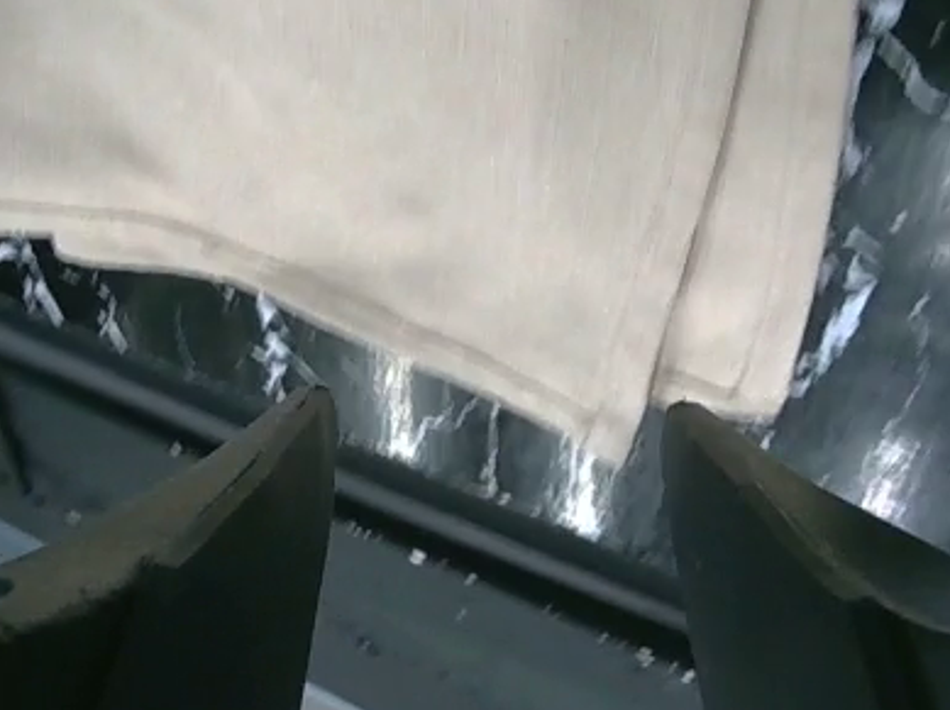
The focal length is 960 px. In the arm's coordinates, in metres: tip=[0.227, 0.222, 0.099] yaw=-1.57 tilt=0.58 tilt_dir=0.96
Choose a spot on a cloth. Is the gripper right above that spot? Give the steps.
Cloth: pixel (330, 3)
Spot straight below the gripper: (672, 204)
Gap right in the image ≈ -0.088 m
Gap up in the image ≈ 0.035 m
Image right, in the arm's axes = (cos(yaw), sin(yaw)) = (cos(-1.57), sin(-1.57)) = (0.001, -1.000)
Image up, in the arm's axes = (-sin(yaw), cos(yaw)) = (1.000, 0.001)
Move = gap right × image right + gap up × image up = -0.088 × (0.001, -1.000) + 0.035 × (1.000, 0.001) = (0.035, 0.088) m
New position = tip + move = (0.227, 0.222) + (0.035, 0.088) = (0.262, 0.310) m
Length of the move = √(0.035² + 0.088²) = 0.095 m
Lined up (within 0.02 m)? 0.095 ≥ 0.02, so no
